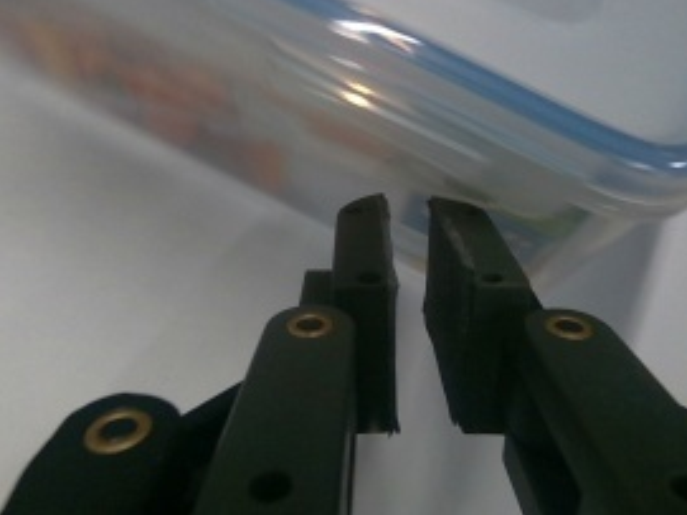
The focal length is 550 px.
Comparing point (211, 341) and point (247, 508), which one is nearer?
point (247, 508)

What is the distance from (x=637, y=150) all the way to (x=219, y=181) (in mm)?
103

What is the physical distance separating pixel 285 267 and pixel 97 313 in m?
0.04

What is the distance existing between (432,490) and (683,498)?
2.86 inches

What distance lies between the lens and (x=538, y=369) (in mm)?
69

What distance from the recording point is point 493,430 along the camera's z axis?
86 mm

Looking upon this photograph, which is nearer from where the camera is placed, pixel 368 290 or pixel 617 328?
pixel 368 290

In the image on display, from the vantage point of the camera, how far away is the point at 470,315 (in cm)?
8.2

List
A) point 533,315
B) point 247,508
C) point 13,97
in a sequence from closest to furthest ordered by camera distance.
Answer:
1. point 247,508
2. point 533,315
3. point 13,97

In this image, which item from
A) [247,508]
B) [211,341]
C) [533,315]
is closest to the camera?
[247,508]

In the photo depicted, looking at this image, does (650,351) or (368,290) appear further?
(650,351)

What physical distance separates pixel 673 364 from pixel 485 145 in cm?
9.4

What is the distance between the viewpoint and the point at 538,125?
3.18 inches

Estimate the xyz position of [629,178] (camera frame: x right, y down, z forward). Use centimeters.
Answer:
(4.3, -1.2, 8.1)

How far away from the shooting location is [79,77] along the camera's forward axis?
0.490 feet

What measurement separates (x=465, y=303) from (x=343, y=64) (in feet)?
0.14

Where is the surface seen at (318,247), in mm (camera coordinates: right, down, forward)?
(-6, -2, 134)

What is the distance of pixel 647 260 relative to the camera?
154 millimetres

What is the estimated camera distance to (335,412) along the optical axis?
0.06 meters

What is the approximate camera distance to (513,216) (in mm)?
101

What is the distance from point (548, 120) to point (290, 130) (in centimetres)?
5.1

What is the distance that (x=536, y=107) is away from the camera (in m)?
0.08

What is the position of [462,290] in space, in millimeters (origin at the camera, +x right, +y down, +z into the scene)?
(19, 5, 86)
